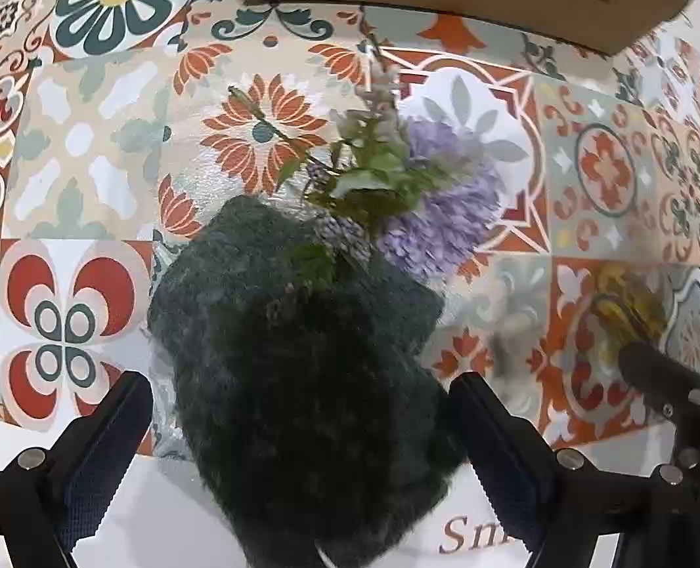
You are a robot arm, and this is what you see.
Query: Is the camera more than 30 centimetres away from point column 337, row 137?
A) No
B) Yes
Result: A
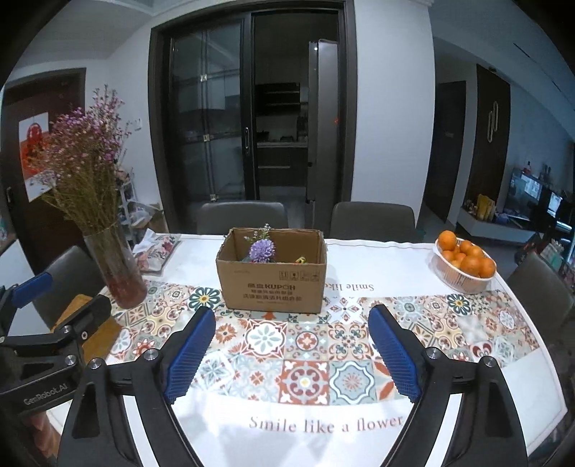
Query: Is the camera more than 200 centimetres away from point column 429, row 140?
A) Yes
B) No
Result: B
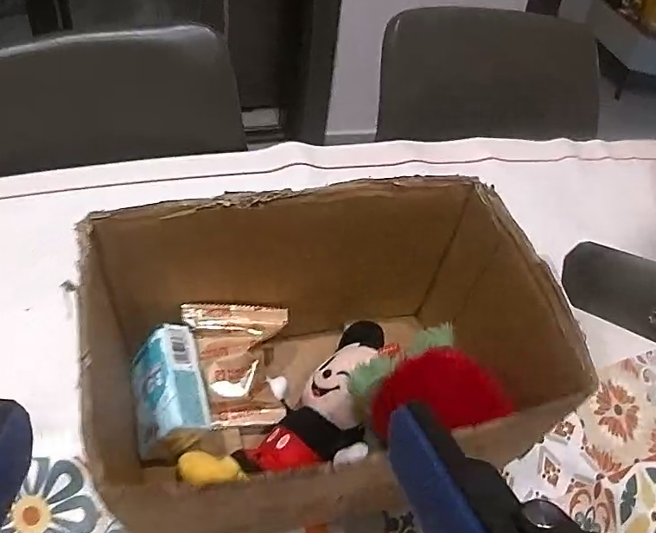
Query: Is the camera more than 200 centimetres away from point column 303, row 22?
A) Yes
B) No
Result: B
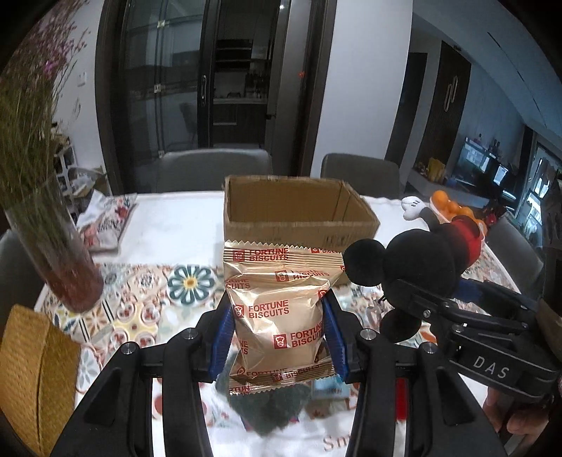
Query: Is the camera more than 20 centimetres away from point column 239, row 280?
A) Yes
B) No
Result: B
